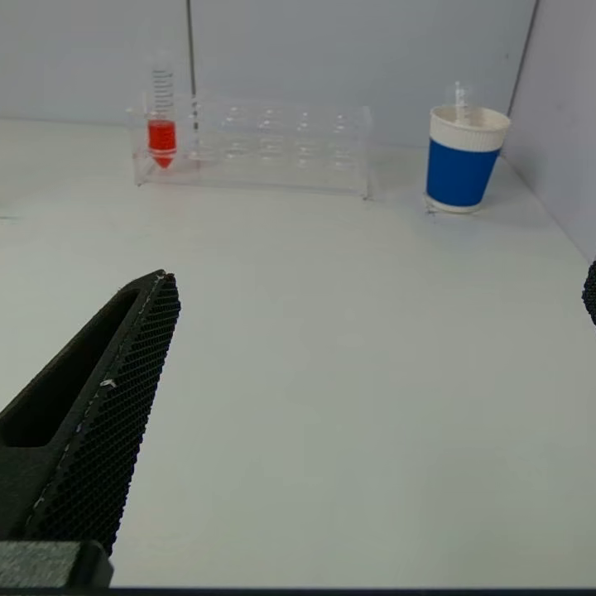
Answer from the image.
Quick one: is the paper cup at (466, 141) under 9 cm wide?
yes
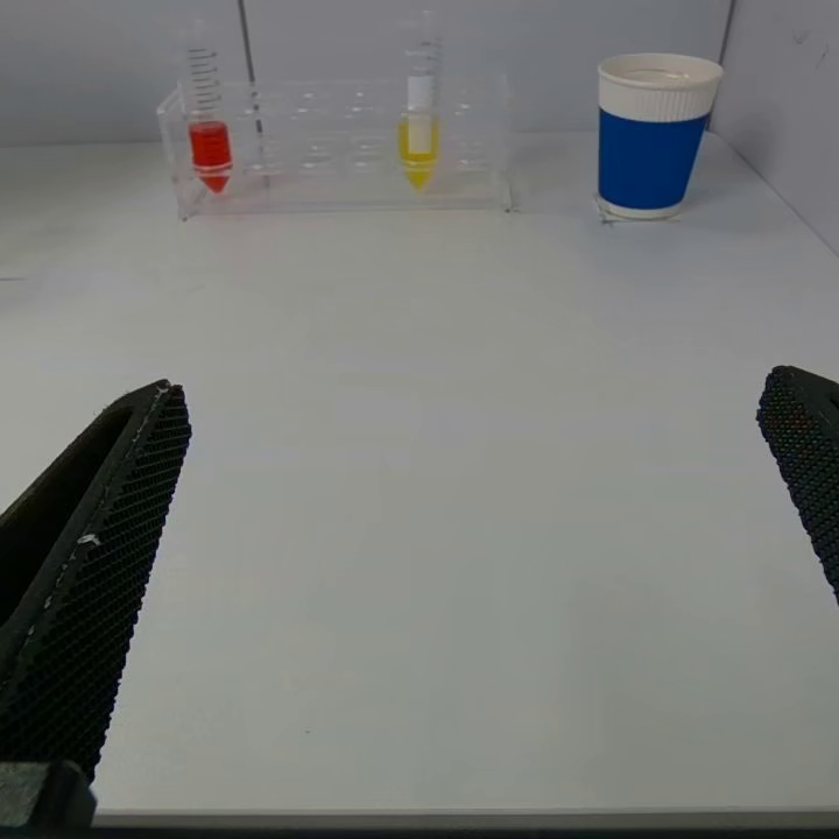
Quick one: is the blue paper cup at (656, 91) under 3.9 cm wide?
no
